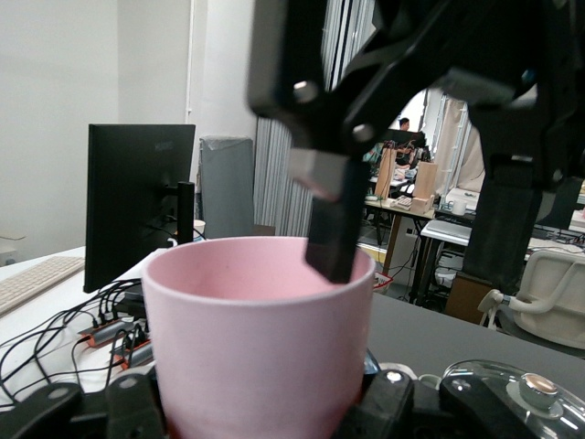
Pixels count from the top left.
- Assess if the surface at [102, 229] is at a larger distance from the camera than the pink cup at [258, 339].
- Yep.
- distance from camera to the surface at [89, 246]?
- 25.5 inches.
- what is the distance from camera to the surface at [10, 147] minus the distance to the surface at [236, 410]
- 70.4 inches.
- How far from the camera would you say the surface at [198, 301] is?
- 3.1 inches.
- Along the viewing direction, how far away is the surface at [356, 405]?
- 3.8 inches.
